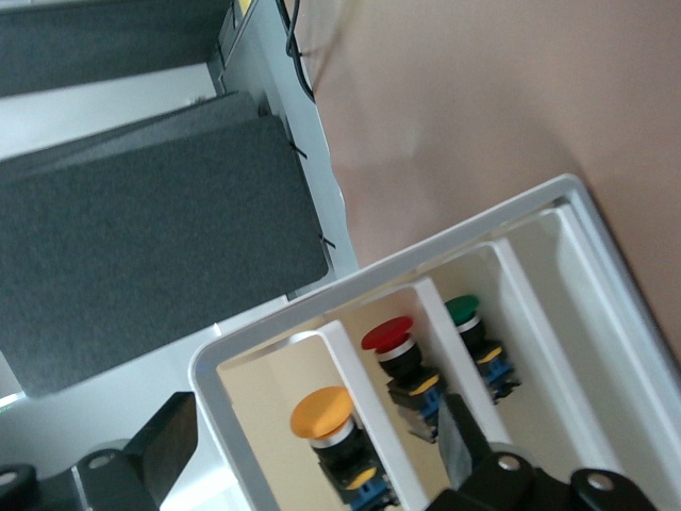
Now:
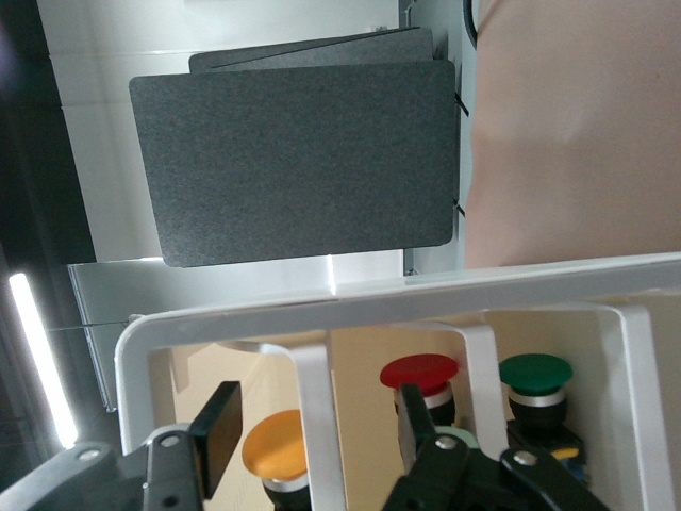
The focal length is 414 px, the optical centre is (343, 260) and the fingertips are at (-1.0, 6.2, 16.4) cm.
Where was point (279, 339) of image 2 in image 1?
[302, 329]
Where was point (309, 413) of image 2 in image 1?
[346, 367]
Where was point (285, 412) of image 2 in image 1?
[312, 393]
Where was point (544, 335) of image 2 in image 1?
[453, 283]
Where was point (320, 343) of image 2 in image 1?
[334, 318]
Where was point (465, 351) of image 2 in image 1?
[418, 300]
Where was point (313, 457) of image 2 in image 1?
[360, 397]
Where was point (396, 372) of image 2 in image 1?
[373, 339]
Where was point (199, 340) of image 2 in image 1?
[248, 349]
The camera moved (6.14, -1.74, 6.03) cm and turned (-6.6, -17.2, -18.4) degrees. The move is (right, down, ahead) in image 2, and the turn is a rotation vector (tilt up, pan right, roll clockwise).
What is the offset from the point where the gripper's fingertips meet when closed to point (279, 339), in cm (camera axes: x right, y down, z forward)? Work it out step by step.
In image 1: (302, 329)
Lens distortion: small
Without the rotation = (302, 329) rotated by (6.6, 17.2, 18.4) degrees = (413, 285)
Disparity in x = 413 − 279 = 134 px
Pixels from centre = 413 − 343 = 70 px
Depth = (focal length × move right − pixels from centre × move ahead) / disparity = (414 × 6.14 − 70 × 6.03) / 134 = (2541.96 − 422.1) / 134 = 2119.86 / 134 = 15.8 cm
Right of the camera = (x − centre x) × depth / focal length = (279 − 343) × 15.8 / 414 = -2.4 cm
Down from the camera = (y − centre y) × depth / focal length = (339 − 260) × 15.8 / 414 = 3.0 cm
From the fingertips = (right, down, depth) − fingertips = (-2.4, 3.0, 15.8) − (-1.0, 6.2, 16.4) = (-1.4, -3.2, -0.6) cm
Would closing now pinch that exact spot? no
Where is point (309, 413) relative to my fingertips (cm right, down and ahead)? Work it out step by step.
In image 1: (346, 367)
Lens distortion: small
Without the rotation = (346, 367) rotated by (6.6, 17.2, 18.4) degrees = (443, 336)
Disparity in x = 443 − 309 = 134 px
Pixels from centre = 443 − 343 = 100 px
Depth = (focal length × move right − pixels from centre × move ahead) / disparity = (414 × 6.14 − 100 × 6.03) / 134 = (2541.96 − 603) / 134 = 1938.96 / 134 = 14.5 cm
Right of the camera = (x − centre x) × depth / focal length = (309 − 343) × 14.5 / 414 = -1.2 cm
Down from the camera = (y − centre y) × depth / focal length = (413 − 260) × 14.5 / 414 = 5.4 cm
From the fingertips = (right, down, depth) − fingertips = (-1.2, 5.4, 14.5) − (-1.0, 6.2, 16.4) = (-0.2, -0.8, -1.9) cm
Would closing now pinch that exact spot? yes
